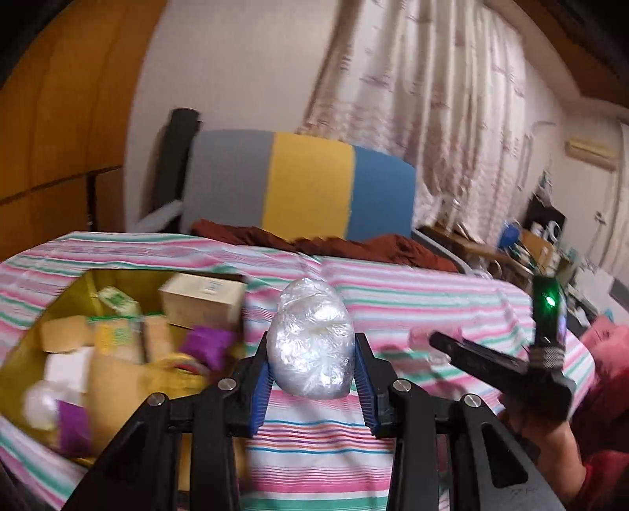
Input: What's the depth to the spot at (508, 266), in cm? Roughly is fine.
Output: Close to 147 centimeters.
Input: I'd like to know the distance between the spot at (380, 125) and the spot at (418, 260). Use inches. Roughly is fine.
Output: My estimate is 32 inches.
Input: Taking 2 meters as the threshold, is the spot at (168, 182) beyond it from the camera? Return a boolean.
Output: False
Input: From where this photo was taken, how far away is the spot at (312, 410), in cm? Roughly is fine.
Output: Maybe 20 centimeters.
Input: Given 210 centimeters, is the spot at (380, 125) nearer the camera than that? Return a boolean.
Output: True
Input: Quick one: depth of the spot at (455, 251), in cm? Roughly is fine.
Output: That's 110 centimeters.
